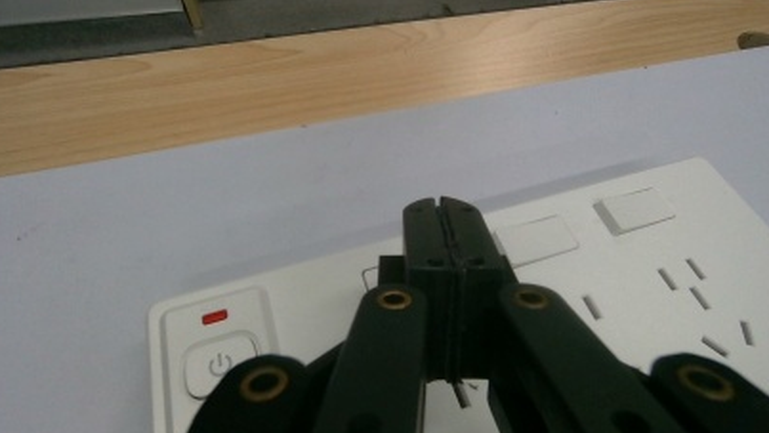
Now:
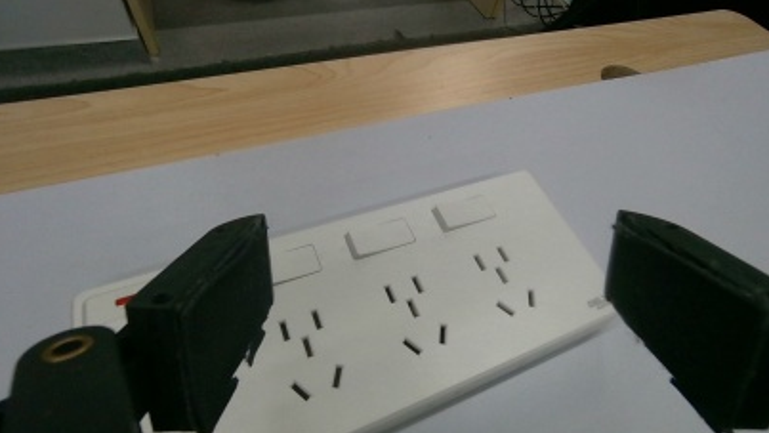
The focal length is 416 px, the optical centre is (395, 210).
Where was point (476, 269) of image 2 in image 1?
[664, 289]
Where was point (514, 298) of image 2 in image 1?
[723, 332]
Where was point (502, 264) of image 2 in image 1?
[698, 283]
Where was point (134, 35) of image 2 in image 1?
[178, 6]
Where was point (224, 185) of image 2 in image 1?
[315, 165]
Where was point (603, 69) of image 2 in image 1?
[739, 37]
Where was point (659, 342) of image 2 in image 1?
on the gripper
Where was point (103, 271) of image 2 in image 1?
[177, 269]
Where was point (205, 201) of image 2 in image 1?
[293, 183]
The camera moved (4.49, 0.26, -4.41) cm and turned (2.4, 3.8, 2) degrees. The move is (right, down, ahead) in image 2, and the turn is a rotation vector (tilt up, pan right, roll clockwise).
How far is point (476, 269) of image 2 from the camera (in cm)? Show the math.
Same point in image 1: (664, 289)
Lens distortion: small
With the camera's turn undone = (664, 289) rotated by (-2.4, -3.8, -2) degrees = (631, 295)
Parallax in x = 631 - 476 = 155 px
Pixels from centre = 631 - 395 = 236 px
Depth = (focal length * move right - pixels from centre * move ahead) / parallax = (416 * 4.49 - 236 * (-4.41)) / 155 = (1867.84 - (-1040.76)) / 155 = 2908.6 / 155 = 18.8 cm
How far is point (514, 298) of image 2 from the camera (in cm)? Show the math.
Same point in image 1: (723, 332)
Lens distortion: small
With the camera's turn undone = (723, 332) rotated by (-2.4, -3.8, -2) degrees = (688, 334)
Parallax in x = 688 - 514 = 174 px
Pixels from centre = 688 - 395 = 293 px
Depth = (focal length * move right - pixels from centre * move ahead) / parallax = (416 * 4.49 - 293 * (-4.41)) / 174 = (1867.84 - (-1292.13)) / 174 = 3159.97 / 174 = 18.2 cm
